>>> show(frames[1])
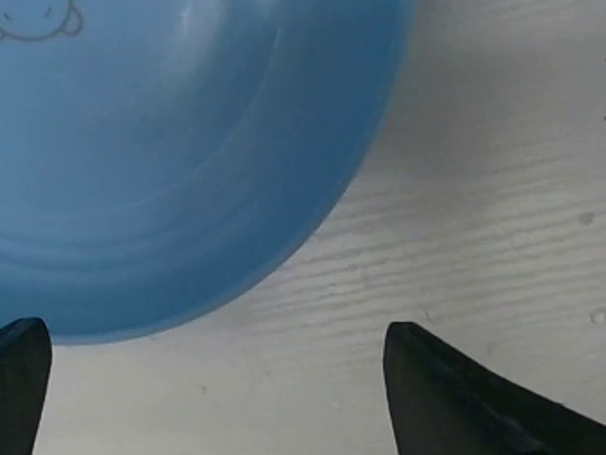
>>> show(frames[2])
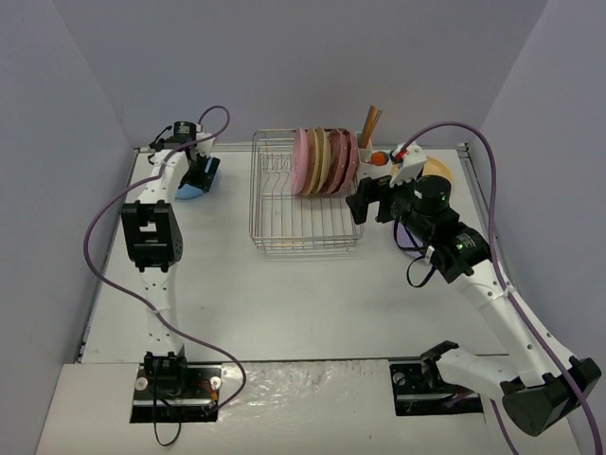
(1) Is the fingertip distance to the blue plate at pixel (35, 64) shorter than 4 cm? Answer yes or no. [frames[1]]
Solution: no
